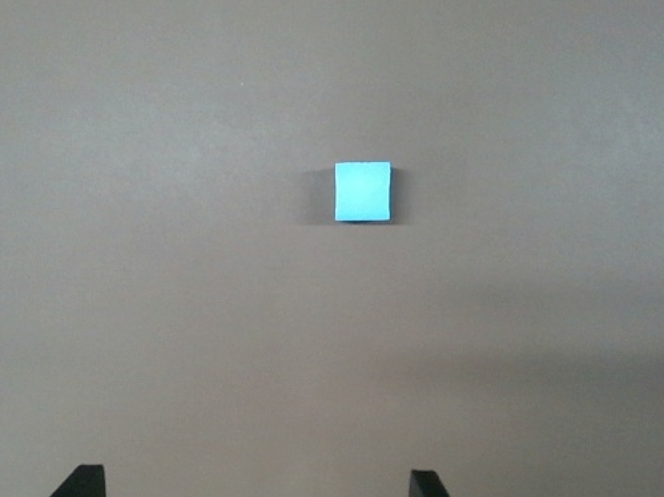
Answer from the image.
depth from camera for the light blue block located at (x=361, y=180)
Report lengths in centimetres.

The light blue block located at (x=361, y=180) sits about 55.3 centimetres away.

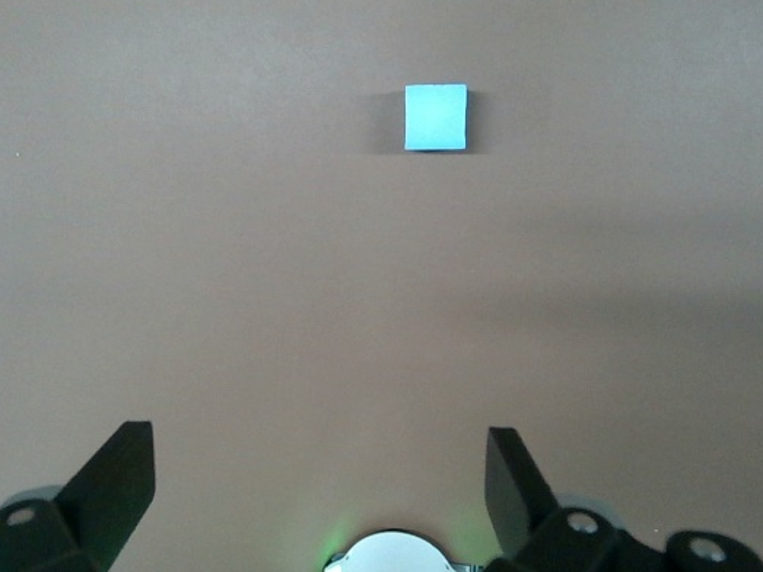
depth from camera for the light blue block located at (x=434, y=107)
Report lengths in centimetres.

The light blue block located at (x=434, y=107) sits about 54.5 centimetres away.

